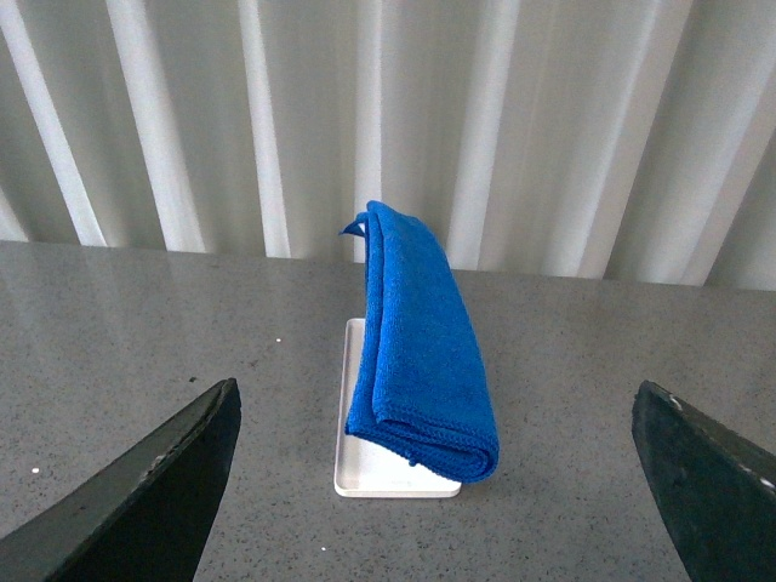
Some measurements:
1. To back off from the white tray seen at (367, 472), should the gripper slide right or left?
Right.
2. Should the gripper go up or down in the frame to retreat from the blue towel seen at (421, 400)?
Up.
3. Which 3D move takes the white tray seen at (367, 472) to the blue towel seen at (421, 400), stated as camera left/right, up/down and forward/back distances?
Right by 0.038 m, up by 0.086 m, back by 0.114 m.
